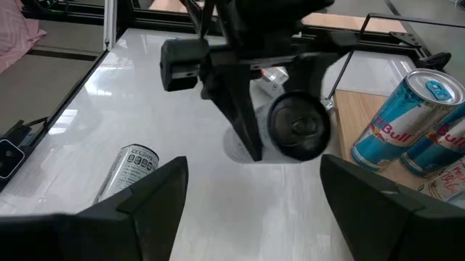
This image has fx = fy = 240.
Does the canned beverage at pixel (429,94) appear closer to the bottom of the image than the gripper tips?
No
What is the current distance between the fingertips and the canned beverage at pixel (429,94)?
Approx. 21.6 cm
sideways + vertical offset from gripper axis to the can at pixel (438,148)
Right: 23.1 cm, then down: 6.2 cm
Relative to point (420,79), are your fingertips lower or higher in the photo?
Lower
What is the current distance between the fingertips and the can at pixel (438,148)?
Approx. 28.4 cm
